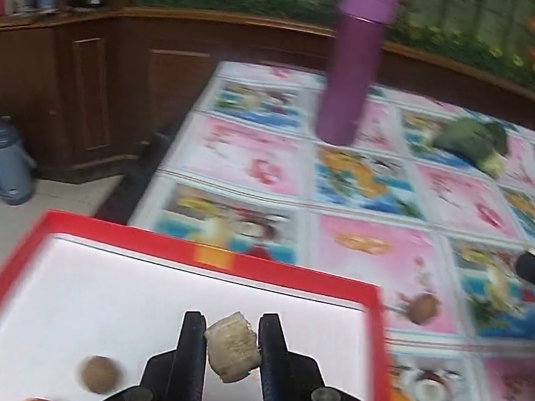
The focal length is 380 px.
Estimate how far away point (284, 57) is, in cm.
125.5
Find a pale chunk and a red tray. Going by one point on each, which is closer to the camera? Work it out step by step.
Pale chunk: at (231, 355), depth ≈ 10.9 cm
Red tray: at (285, 277), depth ≈ 27.7 cm
Compare the depths: 10.9 < 27.7
Closer: pale chunk
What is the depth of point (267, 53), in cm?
125.8
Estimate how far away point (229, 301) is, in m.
0.274
